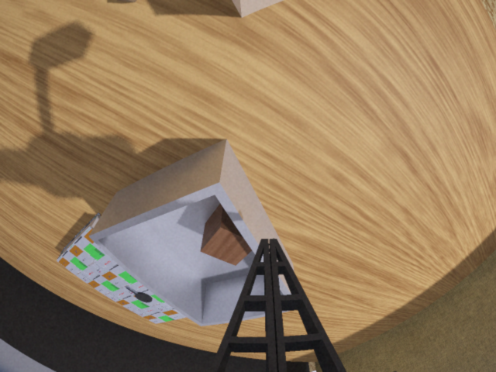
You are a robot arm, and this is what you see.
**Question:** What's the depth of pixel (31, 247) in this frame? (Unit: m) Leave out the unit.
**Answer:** 0.286

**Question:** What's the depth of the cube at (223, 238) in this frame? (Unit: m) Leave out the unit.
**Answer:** 0.196

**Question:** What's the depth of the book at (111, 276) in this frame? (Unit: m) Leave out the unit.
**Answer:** 0.268

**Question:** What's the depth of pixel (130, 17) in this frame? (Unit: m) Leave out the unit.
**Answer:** 0.127

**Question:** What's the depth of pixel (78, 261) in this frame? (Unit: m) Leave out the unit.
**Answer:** 0.253

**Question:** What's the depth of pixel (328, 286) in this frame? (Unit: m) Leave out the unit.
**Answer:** 0.324

